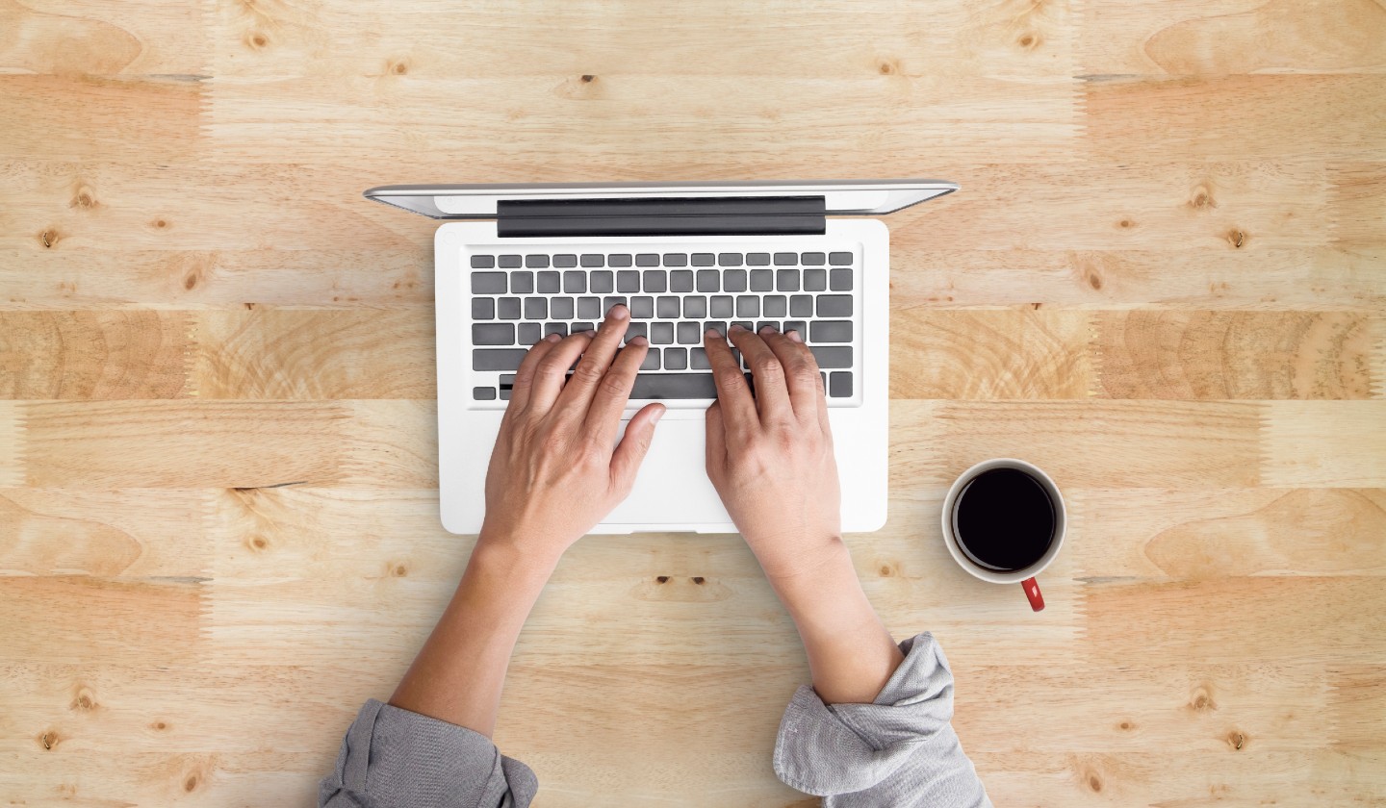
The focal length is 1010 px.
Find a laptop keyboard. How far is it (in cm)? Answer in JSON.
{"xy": [664, 310], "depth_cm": 69.2}
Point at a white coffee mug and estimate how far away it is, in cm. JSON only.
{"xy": [1014, 574], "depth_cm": 70.3}
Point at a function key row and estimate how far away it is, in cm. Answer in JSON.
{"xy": [660, 258], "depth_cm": 68.9}
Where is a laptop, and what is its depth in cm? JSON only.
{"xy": [668, 305], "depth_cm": 69.2}
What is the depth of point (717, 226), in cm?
68.2
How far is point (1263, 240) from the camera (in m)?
0.746
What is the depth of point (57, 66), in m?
0.746
